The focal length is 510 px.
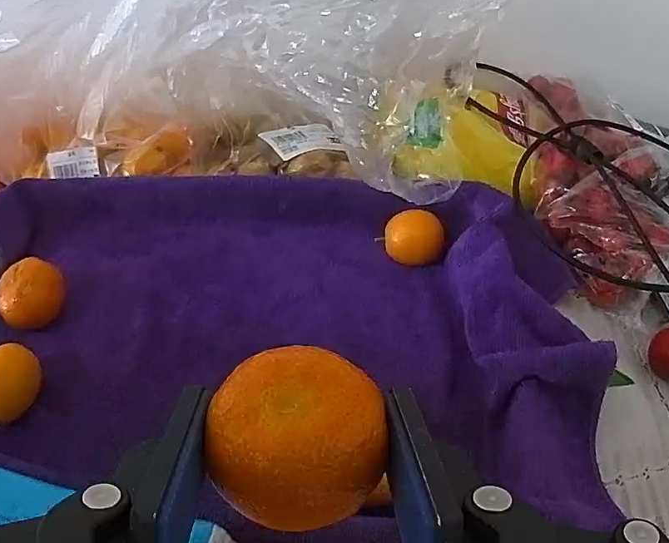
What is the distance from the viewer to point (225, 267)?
297 millimetres

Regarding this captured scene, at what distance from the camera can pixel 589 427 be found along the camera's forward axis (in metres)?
0.200

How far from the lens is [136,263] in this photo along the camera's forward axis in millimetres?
300

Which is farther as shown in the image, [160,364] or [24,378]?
[160,364]

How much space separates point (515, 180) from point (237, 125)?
181 mm

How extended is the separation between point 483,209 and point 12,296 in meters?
0.269

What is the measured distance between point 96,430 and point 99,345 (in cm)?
5.4

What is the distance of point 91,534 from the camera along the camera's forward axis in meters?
0.063

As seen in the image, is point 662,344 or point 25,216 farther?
point 25,216

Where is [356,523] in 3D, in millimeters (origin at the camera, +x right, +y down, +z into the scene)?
(8, 84, 157)

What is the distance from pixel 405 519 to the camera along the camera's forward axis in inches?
3.41

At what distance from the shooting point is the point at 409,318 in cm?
26.7

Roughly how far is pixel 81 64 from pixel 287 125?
147mm

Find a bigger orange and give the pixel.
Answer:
(294, 437)

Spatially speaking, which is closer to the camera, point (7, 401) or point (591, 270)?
point (7, 401)

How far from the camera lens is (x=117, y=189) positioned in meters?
0.316

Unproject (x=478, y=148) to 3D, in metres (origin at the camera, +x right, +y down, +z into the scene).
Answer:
(0.094, -0.079, 0.315)

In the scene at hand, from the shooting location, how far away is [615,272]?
0.845 ft
